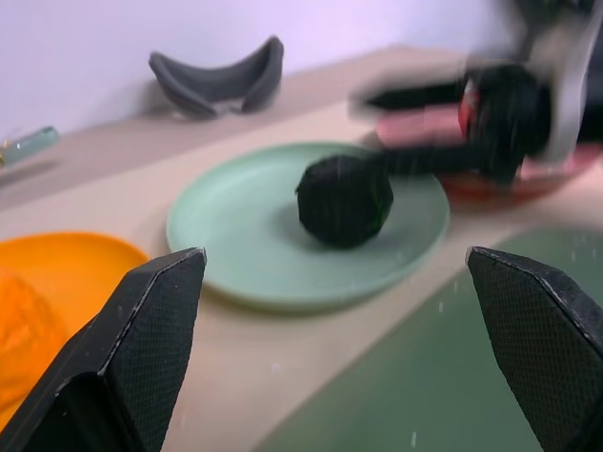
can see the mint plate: Y
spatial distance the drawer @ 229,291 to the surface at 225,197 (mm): not in view
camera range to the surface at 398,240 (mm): 251
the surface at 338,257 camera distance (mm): 245
